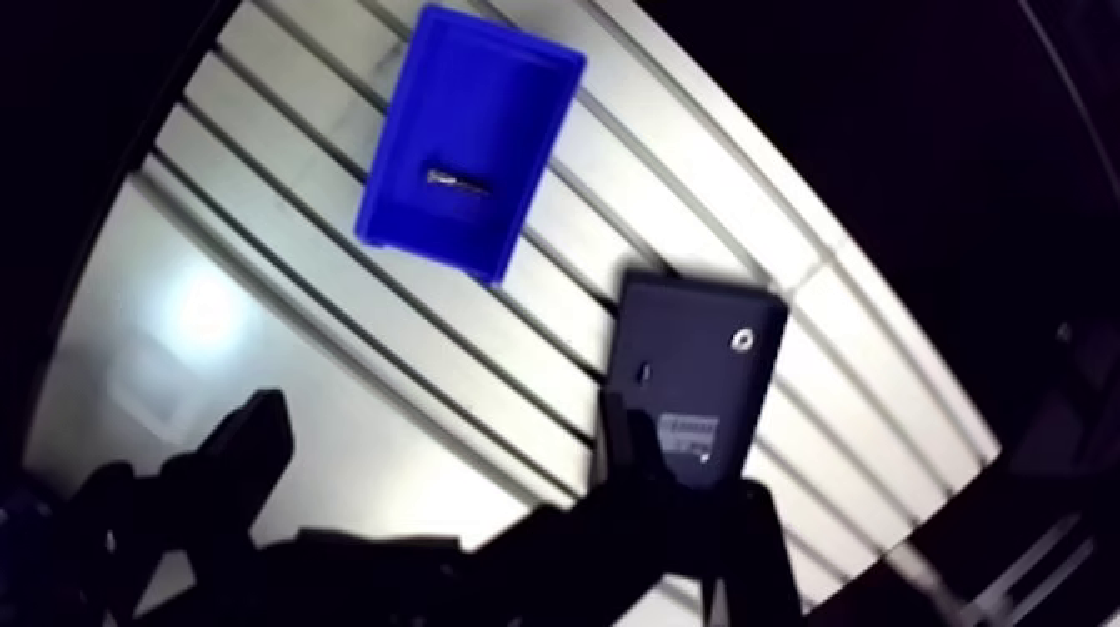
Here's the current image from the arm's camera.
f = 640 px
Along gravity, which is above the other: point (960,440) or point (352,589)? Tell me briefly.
Of point (960,440) and point (352,589), point (352,589) is higher.

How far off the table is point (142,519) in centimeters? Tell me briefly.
Measured up from the table, point (142,519) is at 36.2 cm.

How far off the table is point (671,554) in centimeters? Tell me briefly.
Measured up from the table, point (671,554) is at 36.0 cm.

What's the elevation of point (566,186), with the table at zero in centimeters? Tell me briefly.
Point (566,186) is 0.0 cm above the table.

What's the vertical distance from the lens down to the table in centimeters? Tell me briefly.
The lens's height over the table is 45.6 cm.

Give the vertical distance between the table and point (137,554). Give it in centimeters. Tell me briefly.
Relative to the table, the height of point (137,554) is 36.7 cm.

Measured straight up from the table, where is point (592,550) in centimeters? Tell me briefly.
Point (592,550) is 37.6 cm above the table.

